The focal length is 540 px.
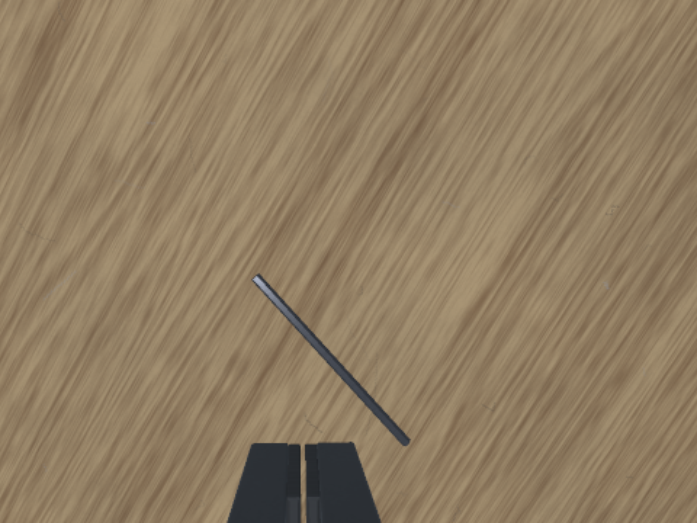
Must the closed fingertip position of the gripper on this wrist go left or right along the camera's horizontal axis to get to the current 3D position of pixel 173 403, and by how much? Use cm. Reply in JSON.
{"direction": "left", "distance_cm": 4.5}

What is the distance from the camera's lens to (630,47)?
16.2 cm

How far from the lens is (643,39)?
6.37 inches

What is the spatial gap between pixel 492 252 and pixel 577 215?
0.027 metres

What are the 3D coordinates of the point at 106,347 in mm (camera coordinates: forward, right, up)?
(160, -74, -27)

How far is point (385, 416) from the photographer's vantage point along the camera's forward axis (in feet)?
0.549

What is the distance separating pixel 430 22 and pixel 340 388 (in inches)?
4.37

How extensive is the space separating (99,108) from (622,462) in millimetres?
193

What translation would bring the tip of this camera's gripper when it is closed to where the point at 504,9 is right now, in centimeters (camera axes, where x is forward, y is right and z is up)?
(4.9, 5.3, 11.6)

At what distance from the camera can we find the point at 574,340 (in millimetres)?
172

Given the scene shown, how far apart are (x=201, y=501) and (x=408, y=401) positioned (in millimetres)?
73

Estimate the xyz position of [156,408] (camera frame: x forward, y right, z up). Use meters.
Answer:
(0.164, -0.060, -0.046)

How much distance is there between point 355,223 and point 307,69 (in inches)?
1.83

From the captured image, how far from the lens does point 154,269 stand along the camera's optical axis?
0.158 meters

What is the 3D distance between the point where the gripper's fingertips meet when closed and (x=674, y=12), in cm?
16.3

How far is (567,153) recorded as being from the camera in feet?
0.539

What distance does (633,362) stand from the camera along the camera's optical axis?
0.572 feet

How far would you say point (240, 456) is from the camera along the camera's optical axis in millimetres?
168

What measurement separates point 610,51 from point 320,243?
99mm

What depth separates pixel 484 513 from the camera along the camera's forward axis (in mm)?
177

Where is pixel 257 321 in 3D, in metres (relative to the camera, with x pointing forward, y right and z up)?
(0.163, -0.028, -0.018)
